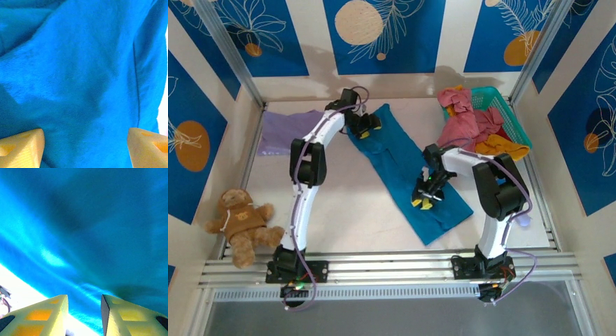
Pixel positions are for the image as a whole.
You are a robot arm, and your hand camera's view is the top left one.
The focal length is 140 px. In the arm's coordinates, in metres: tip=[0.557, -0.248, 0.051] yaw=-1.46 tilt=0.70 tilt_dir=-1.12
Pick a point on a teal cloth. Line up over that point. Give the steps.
Teal cloth: pixel (75, 70)
Going straight down, the gripper lands at: (75, 128)
Error right in the picture ≈ 0.002 m
Error up in the picture ≈ 0.043 m
Picture right, in the arm's axes = (cos(yaw), sin(yaw)) = (cos(-1.46), sin(-1.46)) = (0.111, -0.994)
Picture up, in the arm's axes = (-sin(yaw), cos(yaw)) = (0.994, 0.111)
Move = error right × picture right + error up × picture up = 0.002 × (0.111, -0.994) + 0.043 × (0.994, 0.111) = (0.043, 0.003) m
New position = tip + move = (0.557, -0.248) + (0.043, 0.003) = (0.600, -0.245) m
Distance to move = √(0.043² + 0.003²) = 0.043 m
Lined up to begin with (within 0.02 m)? 0.043 ≥ 0.02, so no
